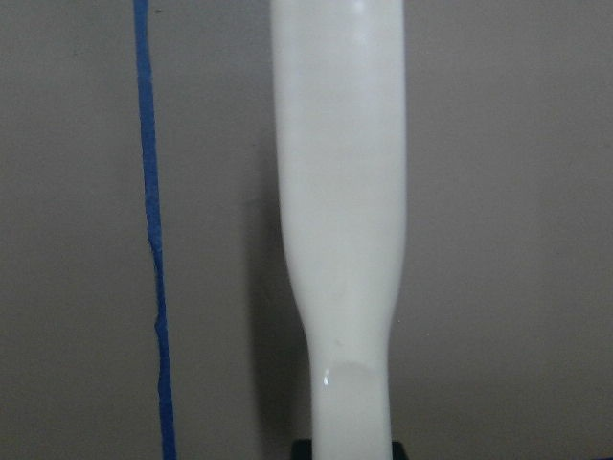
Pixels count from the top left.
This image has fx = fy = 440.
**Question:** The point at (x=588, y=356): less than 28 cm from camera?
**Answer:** No

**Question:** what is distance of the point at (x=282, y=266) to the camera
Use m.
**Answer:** 0.332 m

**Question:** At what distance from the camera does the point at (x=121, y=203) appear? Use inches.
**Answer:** 12.5 in

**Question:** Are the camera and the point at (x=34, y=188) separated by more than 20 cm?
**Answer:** Yes

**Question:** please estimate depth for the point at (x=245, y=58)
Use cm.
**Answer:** 31.3 cm

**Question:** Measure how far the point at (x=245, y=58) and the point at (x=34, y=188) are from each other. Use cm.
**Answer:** 17.5 cm

